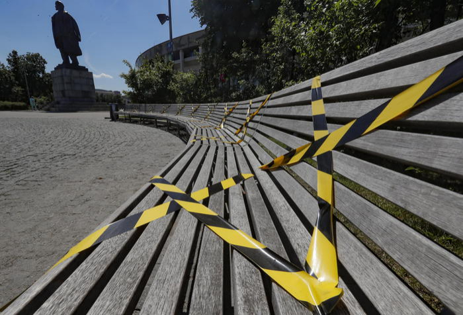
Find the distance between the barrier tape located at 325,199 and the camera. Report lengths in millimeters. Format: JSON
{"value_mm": 740}

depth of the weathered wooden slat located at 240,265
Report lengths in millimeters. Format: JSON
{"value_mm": 668}

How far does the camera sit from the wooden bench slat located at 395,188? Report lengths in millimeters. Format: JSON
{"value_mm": 581}

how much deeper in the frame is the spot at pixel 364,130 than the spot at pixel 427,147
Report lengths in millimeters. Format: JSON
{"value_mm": 135}

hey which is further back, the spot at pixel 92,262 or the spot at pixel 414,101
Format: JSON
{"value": "spot at pixel 92,262"}

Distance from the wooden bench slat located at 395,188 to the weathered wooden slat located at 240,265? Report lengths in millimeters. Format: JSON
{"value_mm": 408}

